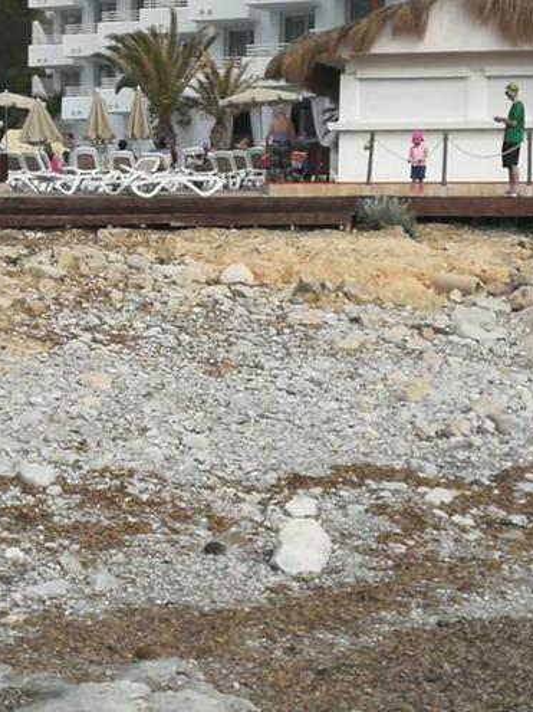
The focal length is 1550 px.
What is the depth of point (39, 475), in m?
9.98
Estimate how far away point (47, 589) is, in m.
8.20
